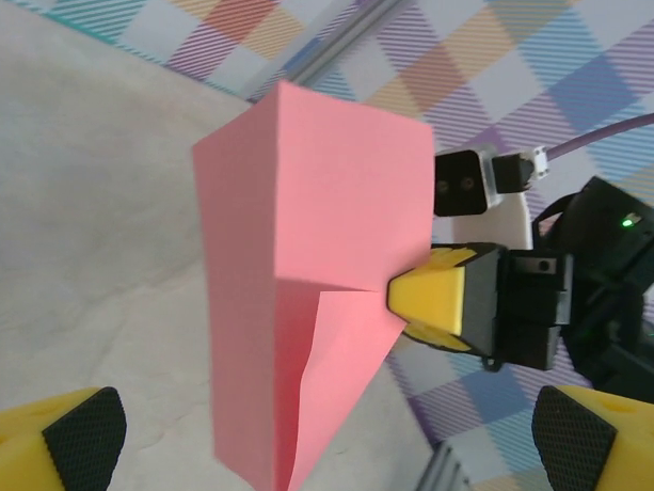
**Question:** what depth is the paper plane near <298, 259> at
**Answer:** The camera is 19.0 cm from the paper plane near <298, 259>.

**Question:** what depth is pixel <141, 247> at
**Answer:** The camera is 41.4 cm from pixel <141, 247>.

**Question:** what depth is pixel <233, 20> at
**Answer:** The camera is 64.7 cm from pixel <233, 20>.

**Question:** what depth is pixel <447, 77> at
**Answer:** The camera is 73.6 cm from pixel <447, 77>.

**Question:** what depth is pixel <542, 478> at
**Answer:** The camera is 68.6 cm from pixel <542, 478>.

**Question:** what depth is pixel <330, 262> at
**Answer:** The camera is 19.7 cm from pixel <330, 262>.

